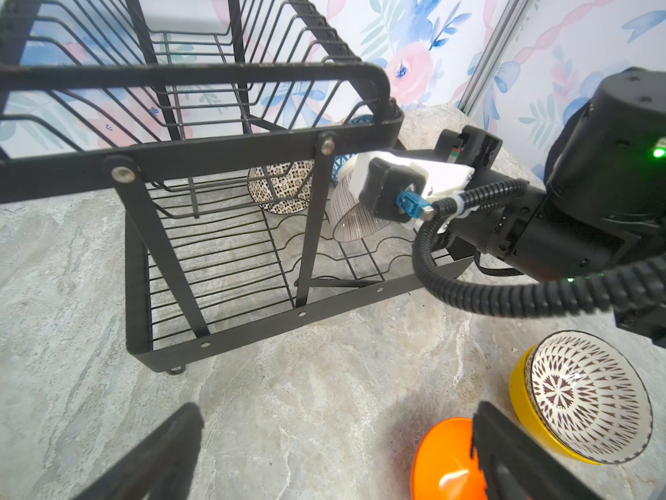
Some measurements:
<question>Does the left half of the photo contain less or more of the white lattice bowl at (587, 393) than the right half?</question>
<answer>less</answer>
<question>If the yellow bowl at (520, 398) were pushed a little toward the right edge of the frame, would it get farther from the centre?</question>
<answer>yes</answer>
